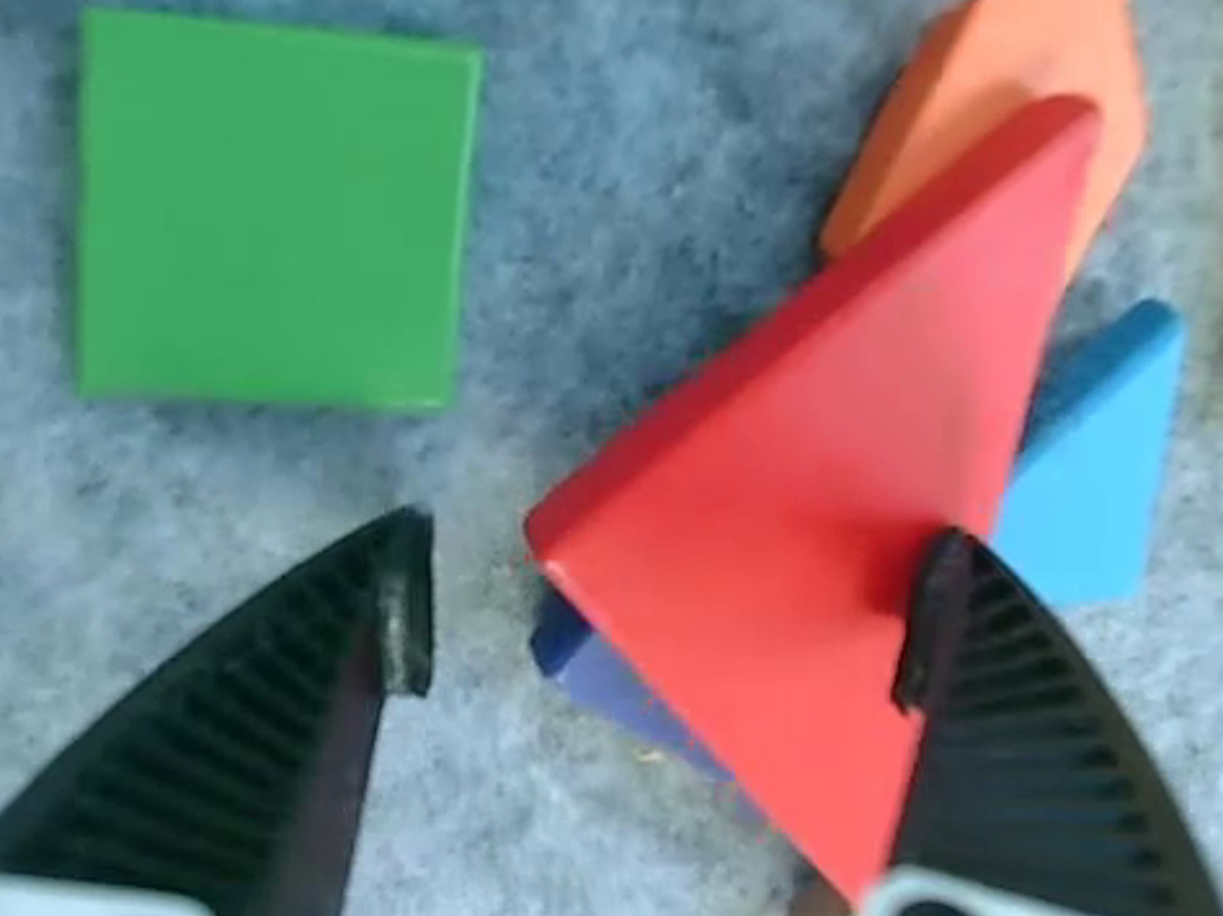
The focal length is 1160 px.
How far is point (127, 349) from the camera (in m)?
0.107
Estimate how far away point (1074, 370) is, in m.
0.132
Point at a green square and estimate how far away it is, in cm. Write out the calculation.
Position in the image: (277, 207)
Endpoints: (78, 201), (467, 224)
Size in pixels = √((467 − 78)² + (224 − 201)²) = 390 px
Actual size ≈ 3.4 cm
Depth = focal length × actual size / size in pixels = 1160 × 3.4 / 390 = 10.1 cm
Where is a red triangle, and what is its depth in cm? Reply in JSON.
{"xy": [837, 486], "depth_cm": 10.9}
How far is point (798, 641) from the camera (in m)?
0.114
